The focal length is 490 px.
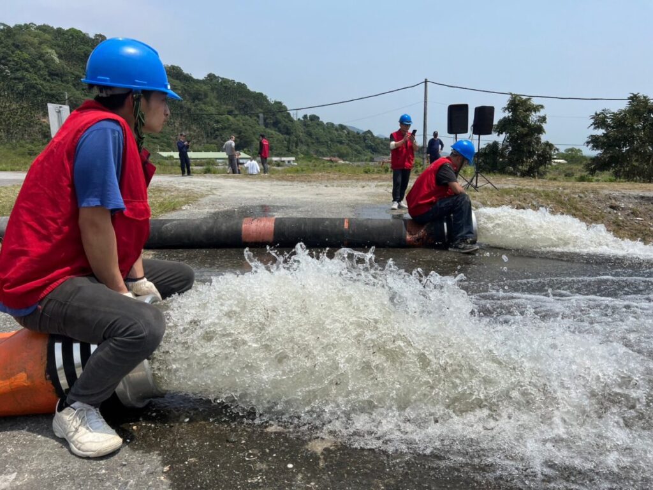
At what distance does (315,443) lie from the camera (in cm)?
224

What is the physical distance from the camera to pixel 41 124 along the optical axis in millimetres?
58312

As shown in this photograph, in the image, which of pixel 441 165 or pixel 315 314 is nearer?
pixel 315 314

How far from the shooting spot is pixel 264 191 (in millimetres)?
13234

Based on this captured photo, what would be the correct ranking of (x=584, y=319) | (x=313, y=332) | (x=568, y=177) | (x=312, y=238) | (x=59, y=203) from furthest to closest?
(x=568, y=177) → (x=312, y=238) → (x=584, y=319) → (x=313, y=332) → (x=59, y=203)

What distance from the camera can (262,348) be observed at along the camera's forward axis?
2.55m

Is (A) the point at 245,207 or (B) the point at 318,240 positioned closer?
(B) the point at 318,240

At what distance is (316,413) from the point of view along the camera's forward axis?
97.2 inches

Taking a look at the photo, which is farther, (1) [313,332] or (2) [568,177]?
(2) [568,177]

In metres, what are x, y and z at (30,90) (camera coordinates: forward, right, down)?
(65.88, -39.81, -20.78)

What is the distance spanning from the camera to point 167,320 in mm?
2578

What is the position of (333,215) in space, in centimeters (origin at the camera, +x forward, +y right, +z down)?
(876, 13, -52)

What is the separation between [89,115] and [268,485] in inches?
68.9

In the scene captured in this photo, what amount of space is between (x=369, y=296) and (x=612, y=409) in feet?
4.43

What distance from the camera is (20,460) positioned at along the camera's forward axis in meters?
2.10

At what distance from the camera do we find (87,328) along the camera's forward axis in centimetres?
211

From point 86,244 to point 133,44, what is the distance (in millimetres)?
983

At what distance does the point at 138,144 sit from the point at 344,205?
7.96 meters

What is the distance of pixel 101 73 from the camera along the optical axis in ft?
7.47

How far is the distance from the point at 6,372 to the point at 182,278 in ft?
3.30

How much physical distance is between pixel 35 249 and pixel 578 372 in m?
2.74

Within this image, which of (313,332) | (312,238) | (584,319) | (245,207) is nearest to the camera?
(313,332)

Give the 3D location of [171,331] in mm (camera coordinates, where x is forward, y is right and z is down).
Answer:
(2521, -799, 445)
